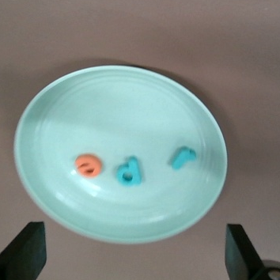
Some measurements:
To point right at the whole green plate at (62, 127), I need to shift 8.0 centimetres to the left and 3.7 centimetres up.
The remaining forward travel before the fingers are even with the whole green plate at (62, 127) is 13.5 centimetres.
